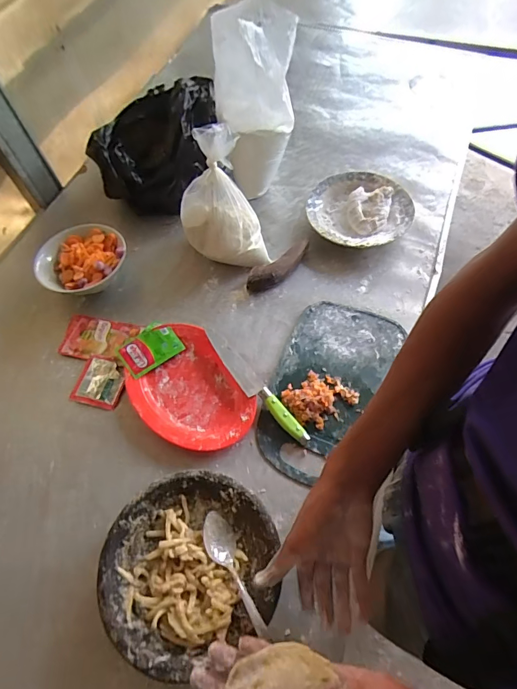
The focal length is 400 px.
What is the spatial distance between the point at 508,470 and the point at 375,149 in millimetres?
846

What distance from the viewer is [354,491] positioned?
1.306ft

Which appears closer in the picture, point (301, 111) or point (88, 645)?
point (88, 645)

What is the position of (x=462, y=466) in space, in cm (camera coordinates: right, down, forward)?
(16.4, 9.8, 32.1)

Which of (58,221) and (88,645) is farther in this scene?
(58,221)

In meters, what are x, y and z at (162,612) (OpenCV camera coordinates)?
(-0.103, 0.287, 0.427)

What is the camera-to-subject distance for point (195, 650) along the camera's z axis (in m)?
0.415

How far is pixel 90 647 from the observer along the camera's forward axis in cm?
46.0

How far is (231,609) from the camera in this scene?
1.401 feet

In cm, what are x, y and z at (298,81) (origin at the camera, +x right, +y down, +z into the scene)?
(10.4, -67.8, 102.8)

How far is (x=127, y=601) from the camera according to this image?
17.34 inches

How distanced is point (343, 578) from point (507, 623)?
0.177 metres

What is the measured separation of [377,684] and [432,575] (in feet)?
0.308

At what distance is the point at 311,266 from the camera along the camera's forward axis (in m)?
0.738

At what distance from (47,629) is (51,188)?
0.758 m

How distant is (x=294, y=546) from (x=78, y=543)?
29.7 cm

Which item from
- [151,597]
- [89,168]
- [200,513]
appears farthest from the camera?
[89,168]

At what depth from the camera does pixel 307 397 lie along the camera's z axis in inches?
22.95

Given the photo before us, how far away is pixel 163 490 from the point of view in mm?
494

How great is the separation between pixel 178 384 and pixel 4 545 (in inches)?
11.88

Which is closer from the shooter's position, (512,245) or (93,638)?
(512,245)

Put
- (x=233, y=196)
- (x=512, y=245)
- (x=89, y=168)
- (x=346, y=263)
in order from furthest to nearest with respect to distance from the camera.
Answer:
(x=89, y=168), (x=346, y=263), (x=233, y=196), (x=512, y=245)

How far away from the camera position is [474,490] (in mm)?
303
